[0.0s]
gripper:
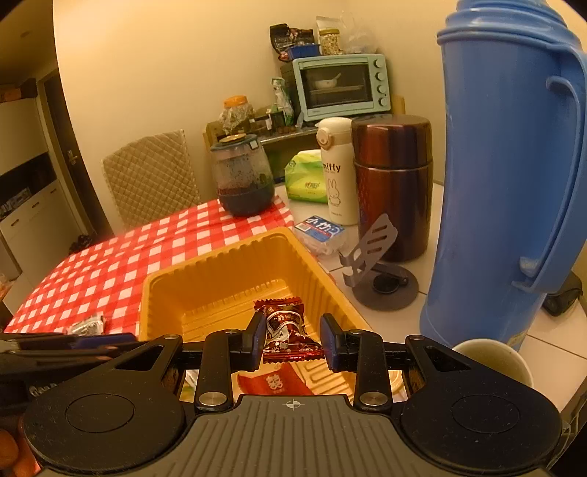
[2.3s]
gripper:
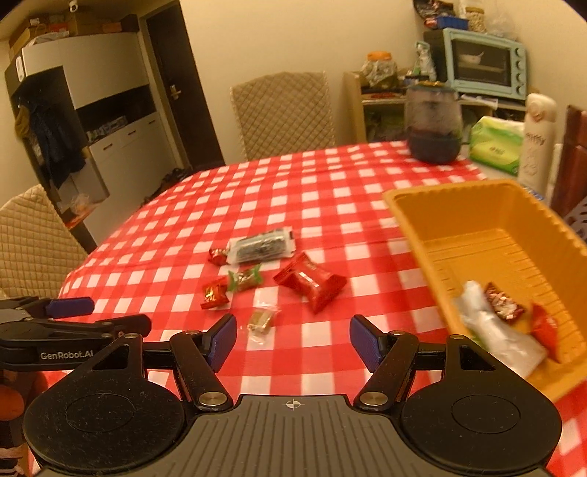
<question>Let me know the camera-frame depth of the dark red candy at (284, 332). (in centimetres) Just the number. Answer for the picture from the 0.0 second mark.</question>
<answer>13.3</answer>
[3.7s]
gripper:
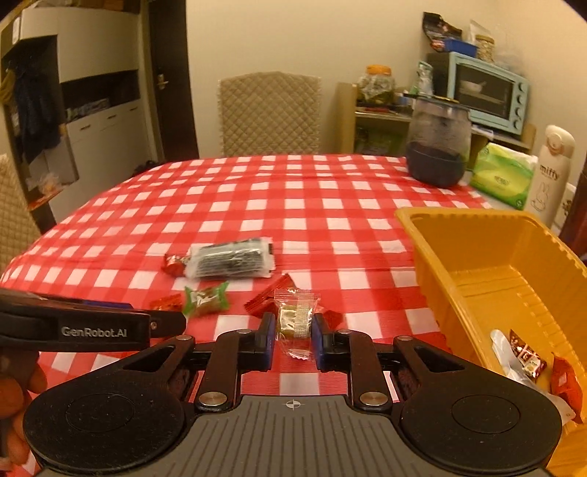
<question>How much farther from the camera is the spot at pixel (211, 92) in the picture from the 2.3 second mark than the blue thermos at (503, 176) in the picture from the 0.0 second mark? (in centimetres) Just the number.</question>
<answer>108.5</answer>
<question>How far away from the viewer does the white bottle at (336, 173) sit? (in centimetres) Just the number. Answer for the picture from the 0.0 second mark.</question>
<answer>42.0</answer>
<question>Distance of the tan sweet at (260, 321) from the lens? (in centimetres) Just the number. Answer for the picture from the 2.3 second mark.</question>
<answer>26.1</answer>
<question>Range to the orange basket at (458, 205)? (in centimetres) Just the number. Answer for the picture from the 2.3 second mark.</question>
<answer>29.3</answer>
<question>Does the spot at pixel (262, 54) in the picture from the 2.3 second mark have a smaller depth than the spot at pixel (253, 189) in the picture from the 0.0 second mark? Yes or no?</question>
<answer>no</answer>
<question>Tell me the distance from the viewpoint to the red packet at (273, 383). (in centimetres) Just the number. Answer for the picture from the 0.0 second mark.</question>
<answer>21.9</answer>
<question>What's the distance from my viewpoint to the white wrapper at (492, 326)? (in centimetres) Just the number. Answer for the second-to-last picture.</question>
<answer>18.3</answer>
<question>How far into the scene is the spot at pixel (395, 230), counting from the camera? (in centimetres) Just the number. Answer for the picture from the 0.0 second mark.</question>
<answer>27.6</answer>
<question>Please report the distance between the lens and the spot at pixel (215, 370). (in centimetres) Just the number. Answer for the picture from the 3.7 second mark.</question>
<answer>6.8</answer>
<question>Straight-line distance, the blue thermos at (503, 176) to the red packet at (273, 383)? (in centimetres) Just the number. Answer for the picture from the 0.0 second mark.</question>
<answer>23.4</answer>
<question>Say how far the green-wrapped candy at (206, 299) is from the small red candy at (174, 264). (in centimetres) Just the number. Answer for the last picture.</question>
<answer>6.1</answer>
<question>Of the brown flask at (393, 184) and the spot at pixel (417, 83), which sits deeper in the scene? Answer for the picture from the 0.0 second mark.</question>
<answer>spot at pixel (417, 83)</answer>
